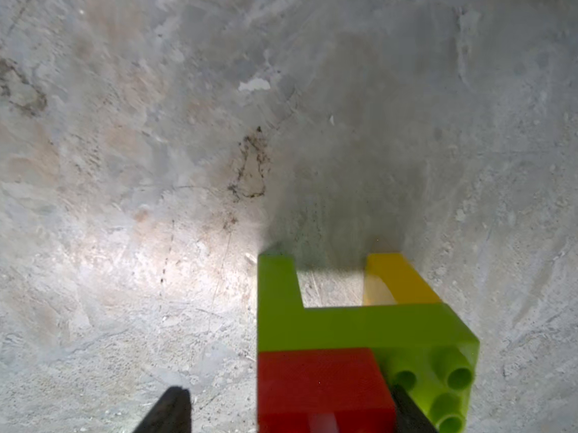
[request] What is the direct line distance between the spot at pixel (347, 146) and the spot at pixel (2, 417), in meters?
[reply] 0.200 m.
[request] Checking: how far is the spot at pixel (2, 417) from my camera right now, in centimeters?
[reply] 16.1 cm.
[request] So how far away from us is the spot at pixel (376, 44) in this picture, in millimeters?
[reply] 132 mm.
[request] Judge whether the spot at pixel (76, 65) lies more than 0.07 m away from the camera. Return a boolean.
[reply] True
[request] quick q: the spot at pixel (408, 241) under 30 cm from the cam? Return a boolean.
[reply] True
